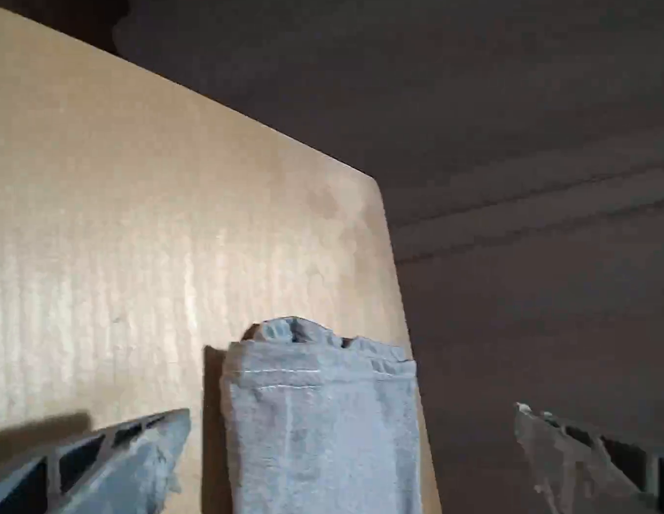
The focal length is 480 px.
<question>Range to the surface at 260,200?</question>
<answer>Somewhere near 26.2 cm.</answer>
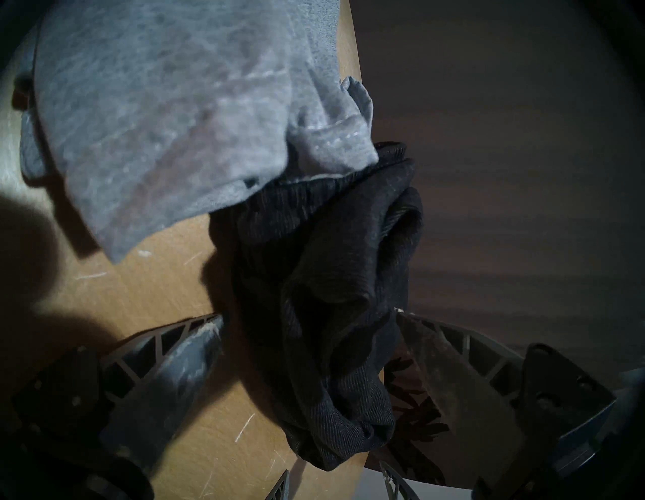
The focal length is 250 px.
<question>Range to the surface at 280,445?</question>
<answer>Somewhere near 17.3 cm.</answer>
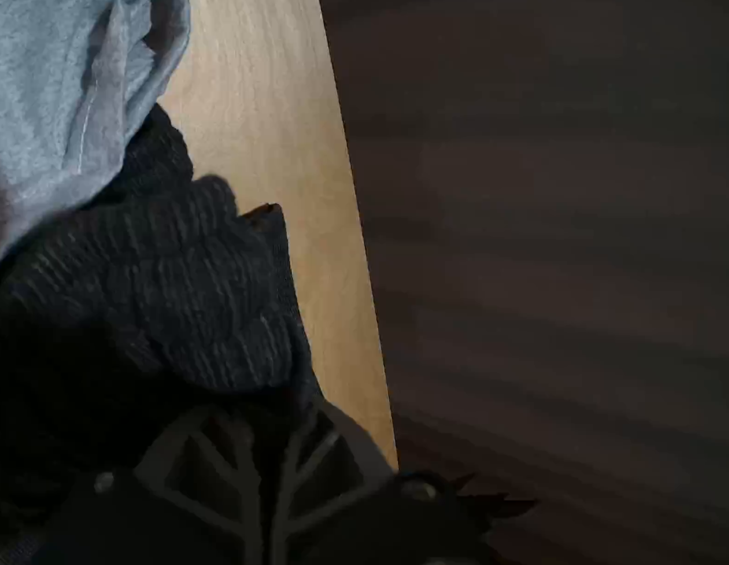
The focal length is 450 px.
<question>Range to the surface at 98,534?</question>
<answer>Somewhere near 5.9 cm.</answer>
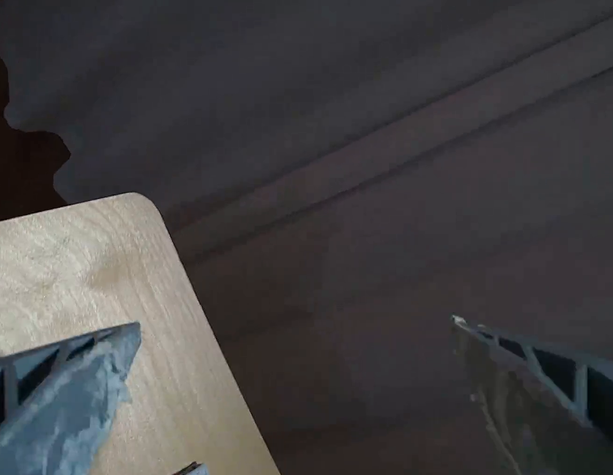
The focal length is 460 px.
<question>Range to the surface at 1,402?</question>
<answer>Somewhere near 7.5 cm.</answer>
